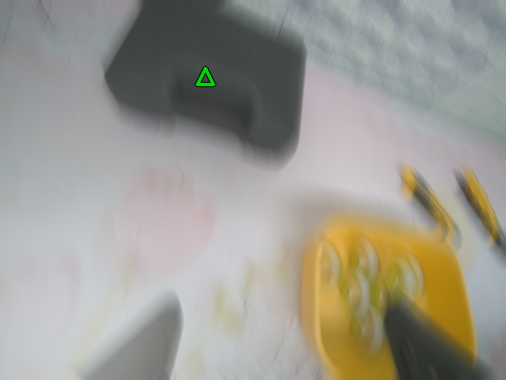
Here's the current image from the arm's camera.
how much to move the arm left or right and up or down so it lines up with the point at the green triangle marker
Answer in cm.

You'd go 9.6 cm to the left and 8.2 cm up.

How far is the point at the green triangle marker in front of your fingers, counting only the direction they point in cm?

That'd be 23.7 cm.

